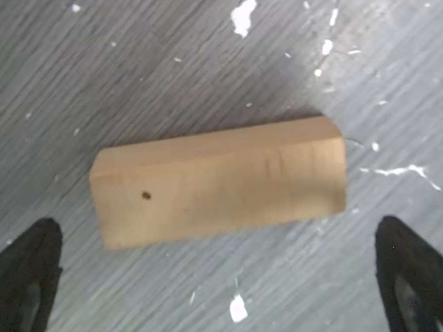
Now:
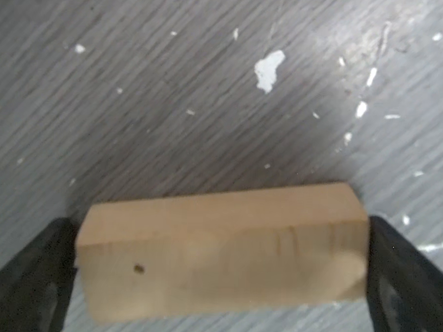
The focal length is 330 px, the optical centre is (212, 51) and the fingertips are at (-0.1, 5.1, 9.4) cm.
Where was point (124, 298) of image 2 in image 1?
[134, 224]
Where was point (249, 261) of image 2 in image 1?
[243, 183]
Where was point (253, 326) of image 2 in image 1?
[247, 256]
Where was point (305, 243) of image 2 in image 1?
[290, 164]
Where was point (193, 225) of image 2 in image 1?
[186, 155]
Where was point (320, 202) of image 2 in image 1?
[300, 129]
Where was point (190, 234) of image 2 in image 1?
[190, 161]
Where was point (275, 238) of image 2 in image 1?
[264, 160]
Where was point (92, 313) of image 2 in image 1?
[106, 241]
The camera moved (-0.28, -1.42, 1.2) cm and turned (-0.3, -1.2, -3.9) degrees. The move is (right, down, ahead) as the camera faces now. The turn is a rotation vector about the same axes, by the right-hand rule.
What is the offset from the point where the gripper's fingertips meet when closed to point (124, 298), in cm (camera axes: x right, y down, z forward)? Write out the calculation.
Match in image 1: (134, 224)
Lens distortion: small
Without the rotation = (134, 224) rotated by (0.3, 1.2, 3.9) degrees = (130, 216)
Shift in y = 216 - 298 = -82 px
Pixels from centre = 216 - 51 = 165 px
Depth = (focal length * move down - pixels from centre * move ahead) / shift = (330 * (-1.42) - 165 * 1.2) / (-82) = (-468.6 - 198) / (-82) = -666.6 / (-82) = 8.1 cm
Right of the camera: about -2.2 cm
Down from the camera: about 5.7 cm
From the fingertips = (right, down, depth) - fingertips = (-2.2, 5.7, 8.1) - (-0.1, 5.1, 9.4) = (-2.1, 0.6, -1.3) cm
Between the fingers? maybe
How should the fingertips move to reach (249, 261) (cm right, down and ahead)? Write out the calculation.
Match in image 1: (243, 183)
Lens distortion: small
Without the rotation = (243, 183) rotated by (0.3, 1.2, 3.9) degrees = (241, 183)
Shift in y = 183 - 261 = -78 px
Pixels from centre = 183 - 51 = 132 px
Depth = (focal length * move down - pixels from centre * move ahead) / shift = (330 * (-1.42) - 132 * 1.2) / (-78) = (-468.6 - 158.4) / (-78) = -627 / (-78) = 8.0 cm
Right of the camera: about 0.9 cm
Down from the camera: about 4.8 cm
From the fingertips = (right, down, depth) - fingertips = (0.9, 4.8, 8.0) - (-0.1, 5.1, 9.4) = (1.0, -0.3, -1.4) cm
Between the fingers? yes
